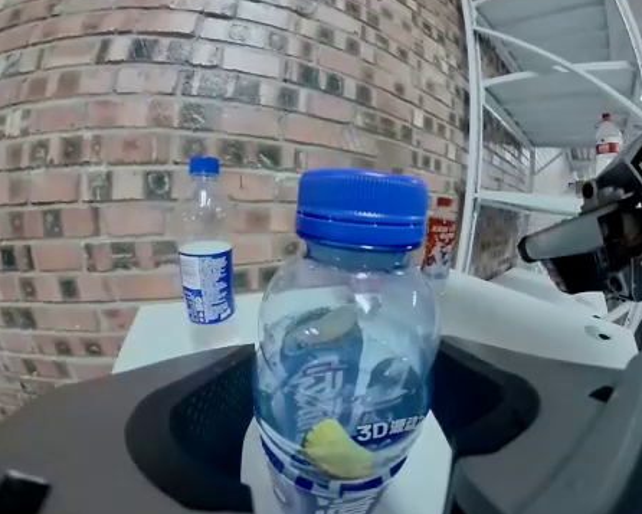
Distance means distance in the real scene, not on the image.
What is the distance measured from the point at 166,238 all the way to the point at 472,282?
2.415 feet

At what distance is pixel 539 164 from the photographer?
96.4 cm

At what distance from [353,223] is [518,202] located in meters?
0.750

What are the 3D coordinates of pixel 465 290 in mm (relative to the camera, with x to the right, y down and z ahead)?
(377, 96, 505)

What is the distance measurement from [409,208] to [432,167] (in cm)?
68.1

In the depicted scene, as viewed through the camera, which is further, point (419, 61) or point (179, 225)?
point (419, 61)

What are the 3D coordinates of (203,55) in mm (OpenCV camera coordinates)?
(-225, -354, 276)

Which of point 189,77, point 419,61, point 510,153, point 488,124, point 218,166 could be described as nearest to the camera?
point 218,166

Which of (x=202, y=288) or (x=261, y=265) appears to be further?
(x=261, y=265)

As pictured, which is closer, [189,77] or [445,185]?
[189,77]

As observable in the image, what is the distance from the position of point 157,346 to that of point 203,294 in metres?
0.166

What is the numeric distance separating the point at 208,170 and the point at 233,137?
0.672 ft

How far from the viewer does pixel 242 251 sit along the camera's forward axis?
1.369ft

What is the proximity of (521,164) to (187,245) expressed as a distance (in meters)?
1.730

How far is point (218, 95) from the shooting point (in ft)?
1.032

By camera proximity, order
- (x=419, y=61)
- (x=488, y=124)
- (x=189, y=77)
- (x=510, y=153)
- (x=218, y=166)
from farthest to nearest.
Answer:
(x=510, y=153)
(x=488, y=124)
(x=419, y=61)
(x=189, y=77)
(x=218, y=166)

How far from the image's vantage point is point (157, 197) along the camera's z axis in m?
0.326

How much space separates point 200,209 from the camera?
20.5 centimetres

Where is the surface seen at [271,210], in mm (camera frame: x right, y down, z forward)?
(-99, -89, 421)

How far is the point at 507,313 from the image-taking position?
402 mm

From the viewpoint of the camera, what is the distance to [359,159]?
47.3cm

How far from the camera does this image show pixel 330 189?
2.31 inches

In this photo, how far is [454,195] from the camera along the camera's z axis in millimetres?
678
